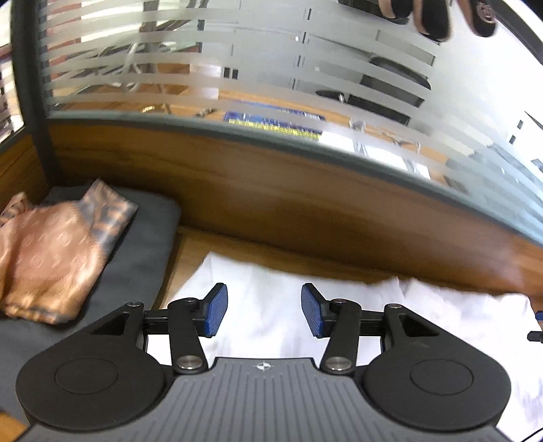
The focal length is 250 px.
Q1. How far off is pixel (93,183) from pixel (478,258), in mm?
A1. about 507 millimeters

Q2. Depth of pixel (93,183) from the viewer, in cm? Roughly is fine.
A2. about 25 centimeters

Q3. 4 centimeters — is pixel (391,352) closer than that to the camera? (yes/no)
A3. no

